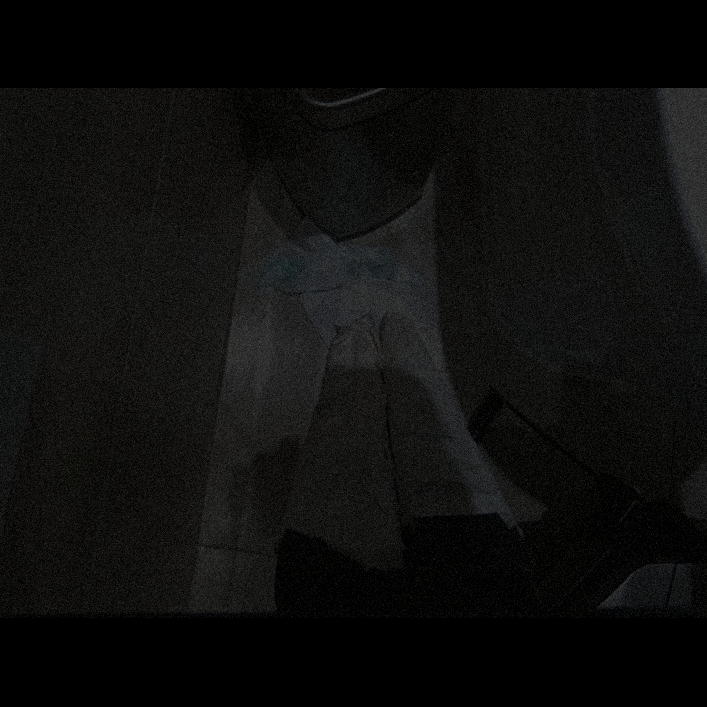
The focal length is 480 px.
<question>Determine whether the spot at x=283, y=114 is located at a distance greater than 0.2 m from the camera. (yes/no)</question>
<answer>yes</answer>
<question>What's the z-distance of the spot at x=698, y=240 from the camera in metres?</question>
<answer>0.243</answer>
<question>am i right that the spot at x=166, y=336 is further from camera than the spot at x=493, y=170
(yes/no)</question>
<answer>no</answer>
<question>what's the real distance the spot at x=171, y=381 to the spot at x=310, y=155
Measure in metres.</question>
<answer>0.263</answer>
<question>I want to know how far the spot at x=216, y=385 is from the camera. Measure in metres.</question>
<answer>0.618</answer>
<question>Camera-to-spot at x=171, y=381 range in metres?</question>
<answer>0.464</answer>
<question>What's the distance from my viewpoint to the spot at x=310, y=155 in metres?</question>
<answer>0.480</answer>
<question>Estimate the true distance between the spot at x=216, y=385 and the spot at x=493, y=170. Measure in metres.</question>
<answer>0.488</answer>
